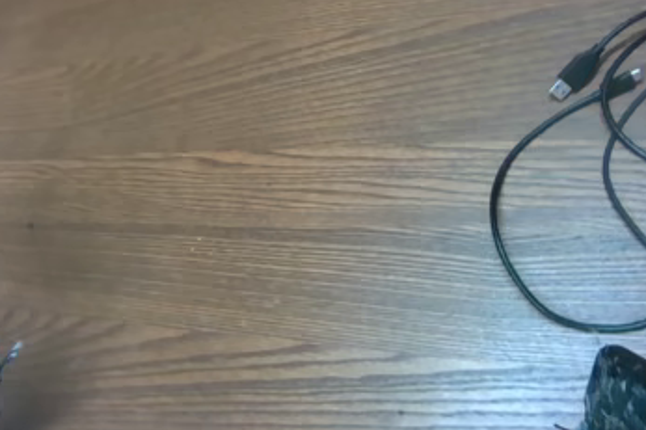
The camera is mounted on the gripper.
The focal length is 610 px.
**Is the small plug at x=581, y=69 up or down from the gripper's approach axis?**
down

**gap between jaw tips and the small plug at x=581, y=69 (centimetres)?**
43.3

